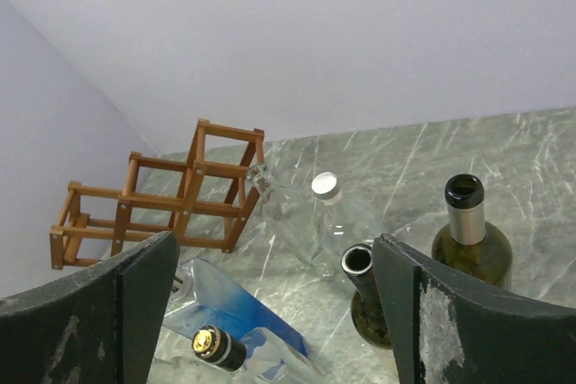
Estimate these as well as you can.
Hauling the blue-labelled bottle @ x=211, y=300 over to the wine bottle @ x=471, y=246, which side of the blue-labelled bottle @ x=211, y=300 is the leading side, left or right?
(a) right
(b) left
Answer: (a) right
If the gripper moved right, as seen from its wrist camera, would that carry it toward the blue-labelled bottle @ x=211, y=300?
(a) no
(b) yes
Answer: (a) no
